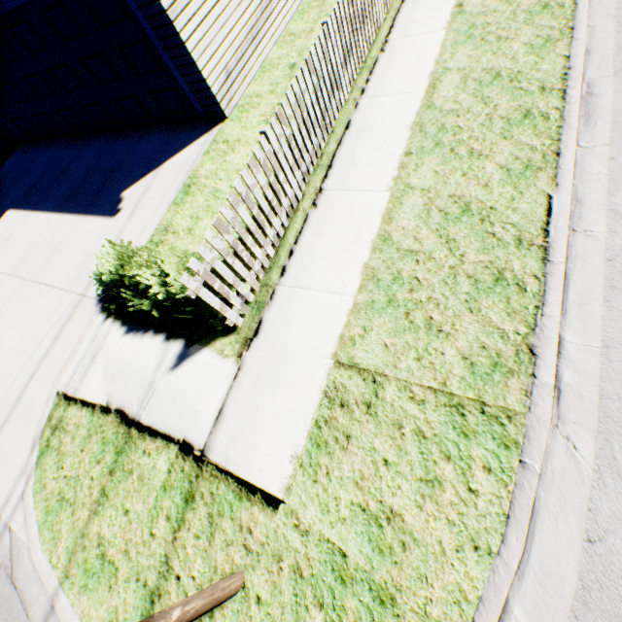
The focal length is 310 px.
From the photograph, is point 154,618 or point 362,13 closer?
point 154,618

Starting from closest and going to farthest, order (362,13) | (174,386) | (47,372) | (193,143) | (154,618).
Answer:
(154,618) < (174,386) < (47,372) < (362,13) < (193,143)

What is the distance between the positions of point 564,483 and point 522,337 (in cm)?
127

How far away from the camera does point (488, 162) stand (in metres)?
4.16

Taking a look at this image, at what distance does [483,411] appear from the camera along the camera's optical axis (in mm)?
2918

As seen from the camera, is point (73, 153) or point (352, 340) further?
point (73, 153)

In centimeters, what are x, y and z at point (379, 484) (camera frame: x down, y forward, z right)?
(164, 293, 65)

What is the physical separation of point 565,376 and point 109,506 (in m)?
5.20

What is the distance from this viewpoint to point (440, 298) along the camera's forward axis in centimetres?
354

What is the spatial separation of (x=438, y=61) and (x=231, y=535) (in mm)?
7686

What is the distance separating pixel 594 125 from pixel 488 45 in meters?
2.50

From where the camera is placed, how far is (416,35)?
19.9ft

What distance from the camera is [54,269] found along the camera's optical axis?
684cm

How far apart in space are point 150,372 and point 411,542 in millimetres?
3829

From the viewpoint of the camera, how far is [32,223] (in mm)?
8297

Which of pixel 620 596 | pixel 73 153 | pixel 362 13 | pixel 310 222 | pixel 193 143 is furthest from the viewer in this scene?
pixel 73 153

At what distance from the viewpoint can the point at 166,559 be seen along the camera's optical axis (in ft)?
10.7

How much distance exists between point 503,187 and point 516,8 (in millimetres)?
4159

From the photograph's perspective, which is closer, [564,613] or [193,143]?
[564,613]

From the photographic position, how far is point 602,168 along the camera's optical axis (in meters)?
3.72

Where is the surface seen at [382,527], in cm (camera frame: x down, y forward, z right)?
(193, 278, 64)

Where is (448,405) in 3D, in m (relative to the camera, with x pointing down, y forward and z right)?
(0.93, 3.04, 1.34)

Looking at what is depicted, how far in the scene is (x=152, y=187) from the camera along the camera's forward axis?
23.1ft
